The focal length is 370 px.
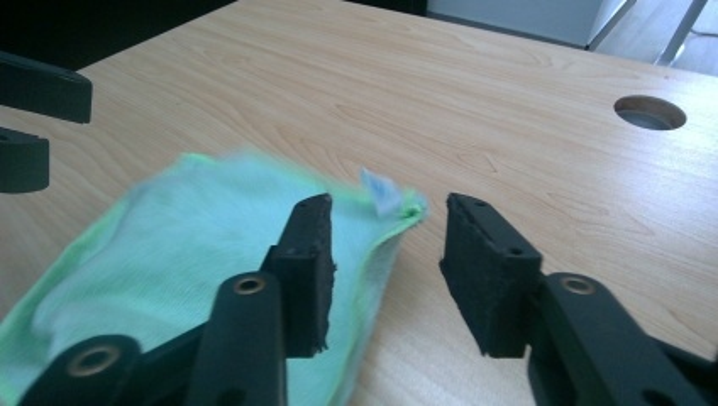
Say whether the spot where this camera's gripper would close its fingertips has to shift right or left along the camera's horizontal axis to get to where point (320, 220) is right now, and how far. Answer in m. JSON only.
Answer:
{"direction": "left", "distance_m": 0.018}

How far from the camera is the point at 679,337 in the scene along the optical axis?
0.582 feet

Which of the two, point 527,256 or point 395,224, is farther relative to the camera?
point 395,224

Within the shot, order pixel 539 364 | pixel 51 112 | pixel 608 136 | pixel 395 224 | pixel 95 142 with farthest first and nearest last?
pixel 95 142, pixel 608 136, pixel 395 224, pixel 51 112, pixel 539 364

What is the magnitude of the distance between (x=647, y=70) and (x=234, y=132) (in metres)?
0.38

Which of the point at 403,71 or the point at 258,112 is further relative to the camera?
the point at 403,71

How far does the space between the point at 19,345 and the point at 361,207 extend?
208mm

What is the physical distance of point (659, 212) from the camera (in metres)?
0.23

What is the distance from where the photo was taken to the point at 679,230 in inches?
8.55

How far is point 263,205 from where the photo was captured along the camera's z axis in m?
0.26

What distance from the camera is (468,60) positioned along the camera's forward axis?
375mm

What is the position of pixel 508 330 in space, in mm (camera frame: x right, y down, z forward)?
(31, 26, 75)

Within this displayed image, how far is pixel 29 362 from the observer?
195 millimetres

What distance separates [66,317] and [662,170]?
1.268 ft

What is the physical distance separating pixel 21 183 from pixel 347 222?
160mm

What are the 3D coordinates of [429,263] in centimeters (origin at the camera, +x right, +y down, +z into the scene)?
(4.3, 3.5, 21.8)

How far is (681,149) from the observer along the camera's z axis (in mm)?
263

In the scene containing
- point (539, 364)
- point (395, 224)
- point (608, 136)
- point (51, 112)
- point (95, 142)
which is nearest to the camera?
point (539, 364)

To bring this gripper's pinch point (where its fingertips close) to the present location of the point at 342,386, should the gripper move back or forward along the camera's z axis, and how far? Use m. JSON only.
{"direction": "forward", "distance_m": 0.062}

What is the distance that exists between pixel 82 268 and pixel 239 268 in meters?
0.10

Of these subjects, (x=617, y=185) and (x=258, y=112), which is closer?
(x=617, y=185)

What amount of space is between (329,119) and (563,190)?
19.3 cm

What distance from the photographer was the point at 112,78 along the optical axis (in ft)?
1.36

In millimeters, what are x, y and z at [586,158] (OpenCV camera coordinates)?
(167, -33, 265)

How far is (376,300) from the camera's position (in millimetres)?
201

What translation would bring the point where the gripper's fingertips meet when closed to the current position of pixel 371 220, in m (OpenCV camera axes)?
(0.000, 0.003, 0.127)

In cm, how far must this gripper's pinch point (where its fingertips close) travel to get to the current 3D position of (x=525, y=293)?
4.8
